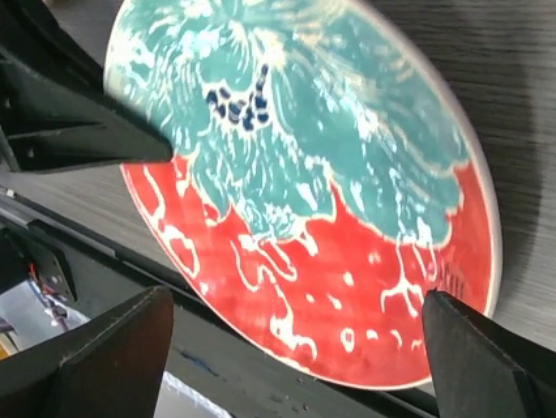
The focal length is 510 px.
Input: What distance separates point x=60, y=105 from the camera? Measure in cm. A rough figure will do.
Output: 27
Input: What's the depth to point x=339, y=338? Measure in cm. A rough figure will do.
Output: 26
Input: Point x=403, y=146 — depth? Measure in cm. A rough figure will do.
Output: 19
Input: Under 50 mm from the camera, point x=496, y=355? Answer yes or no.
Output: No.
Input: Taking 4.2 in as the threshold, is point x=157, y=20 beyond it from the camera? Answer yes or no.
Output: Yes.
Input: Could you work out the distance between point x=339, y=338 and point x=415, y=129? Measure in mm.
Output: 126
